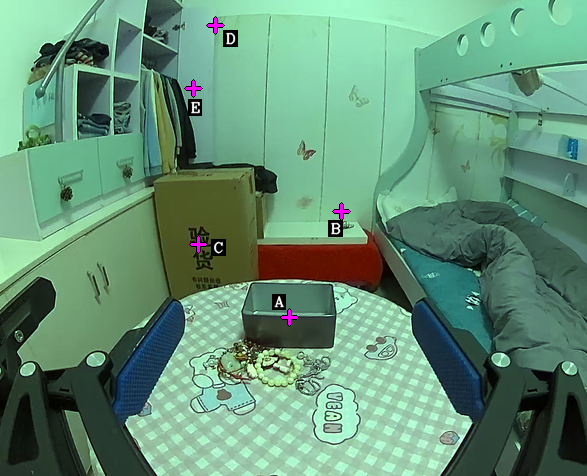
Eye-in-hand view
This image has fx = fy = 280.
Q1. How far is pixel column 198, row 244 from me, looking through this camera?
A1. 4.3 ft

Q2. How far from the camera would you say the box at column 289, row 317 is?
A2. 1.4 ft

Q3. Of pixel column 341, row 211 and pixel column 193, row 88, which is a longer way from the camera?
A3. Pixel column 341, row 211

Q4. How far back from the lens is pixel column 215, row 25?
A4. 4.9 ft

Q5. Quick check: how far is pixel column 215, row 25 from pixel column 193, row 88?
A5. 1.6 ft

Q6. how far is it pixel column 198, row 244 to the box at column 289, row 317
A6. 3.3 ft

